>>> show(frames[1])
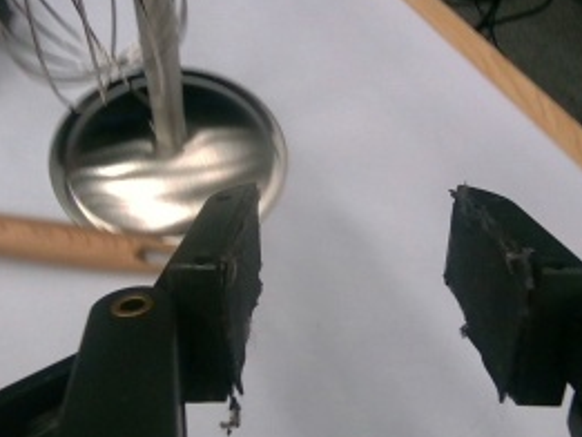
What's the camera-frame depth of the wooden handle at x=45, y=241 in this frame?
25.7 centimetres
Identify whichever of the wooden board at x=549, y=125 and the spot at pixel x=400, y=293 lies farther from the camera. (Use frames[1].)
the wooden board at x=549, y=125
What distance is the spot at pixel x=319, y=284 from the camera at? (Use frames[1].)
28.9 centimetres
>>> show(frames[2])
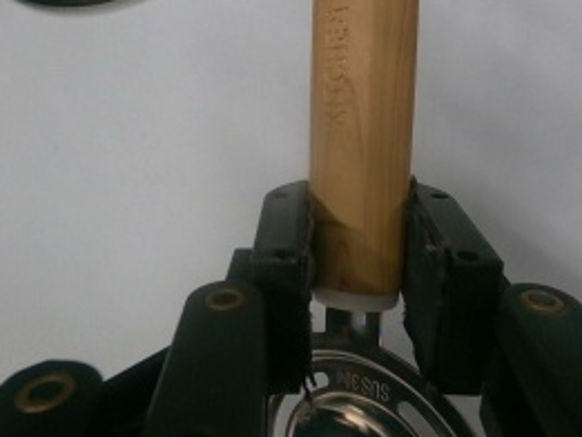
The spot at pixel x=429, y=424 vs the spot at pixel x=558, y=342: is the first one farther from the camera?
yes
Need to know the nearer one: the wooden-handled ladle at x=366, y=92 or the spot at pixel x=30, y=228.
the wooden-handled ladle at x=366, y=92
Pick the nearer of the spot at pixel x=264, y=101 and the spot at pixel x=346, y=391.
the spot at pixel x=346, y=391
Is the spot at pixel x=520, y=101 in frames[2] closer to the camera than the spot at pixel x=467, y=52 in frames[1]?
yes
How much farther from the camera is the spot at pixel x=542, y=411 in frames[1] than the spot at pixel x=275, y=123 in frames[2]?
7.9 centimetres
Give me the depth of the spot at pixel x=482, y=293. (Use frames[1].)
8.6 centimetres
